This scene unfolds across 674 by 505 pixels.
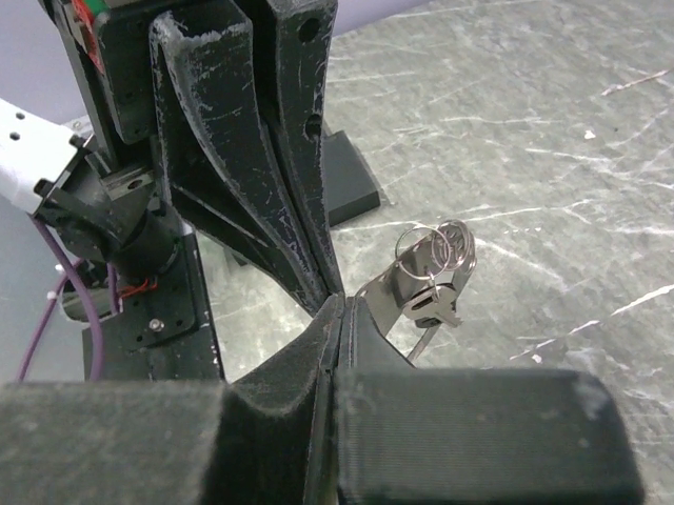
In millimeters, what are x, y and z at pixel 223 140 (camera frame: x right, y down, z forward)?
(-32, -32, 131)

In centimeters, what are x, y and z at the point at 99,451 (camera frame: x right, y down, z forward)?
(-1.6, 1.3, 3.2)

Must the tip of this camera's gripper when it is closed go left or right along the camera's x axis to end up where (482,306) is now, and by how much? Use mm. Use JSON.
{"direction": "right", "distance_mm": 126}

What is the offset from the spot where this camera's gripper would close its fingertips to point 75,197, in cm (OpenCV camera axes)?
(-20.4, -6.1, 21.3)

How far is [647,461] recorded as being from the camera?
313 millimetres

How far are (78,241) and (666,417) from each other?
19.04 inches

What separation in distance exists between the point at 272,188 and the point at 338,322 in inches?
2.24

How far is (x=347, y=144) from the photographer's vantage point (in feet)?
1.64

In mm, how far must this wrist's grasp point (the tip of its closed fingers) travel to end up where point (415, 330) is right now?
264

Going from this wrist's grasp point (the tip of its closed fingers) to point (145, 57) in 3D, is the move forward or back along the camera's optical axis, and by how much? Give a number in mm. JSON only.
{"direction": "back", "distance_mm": 32}

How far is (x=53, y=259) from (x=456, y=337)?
0.45 metres

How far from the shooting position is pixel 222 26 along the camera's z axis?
11.0cm

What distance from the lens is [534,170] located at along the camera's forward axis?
1.510 feet

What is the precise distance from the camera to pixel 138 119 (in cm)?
13.5

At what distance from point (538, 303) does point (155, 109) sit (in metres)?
0.35

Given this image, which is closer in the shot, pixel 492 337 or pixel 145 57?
pixel 145 57

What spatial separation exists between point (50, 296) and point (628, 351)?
0.55 m

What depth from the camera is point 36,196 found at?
356mm

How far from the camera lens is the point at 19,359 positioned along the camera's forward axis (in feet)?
1.54

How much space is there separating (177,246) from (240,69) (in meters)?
0.39

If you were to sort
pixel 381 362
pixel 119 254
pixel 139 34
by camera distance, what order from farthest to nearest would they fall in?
pixel 119 254
pixel 139 34
pixel 381 362

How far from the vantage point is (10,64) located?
0.60m

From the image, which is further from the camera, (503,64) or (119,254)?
(503,64)

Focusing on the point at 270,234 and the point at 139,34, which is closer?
the point at 139,34

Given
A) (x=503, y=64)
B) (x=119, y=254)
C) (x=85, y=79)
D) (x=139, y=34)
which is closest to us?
(x=139, y=34)

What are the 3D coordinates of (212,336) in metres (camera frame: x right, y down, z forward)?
(-0.117, 0.079, 0.439)

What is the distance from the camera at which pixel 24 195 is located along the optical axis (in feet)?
1.16
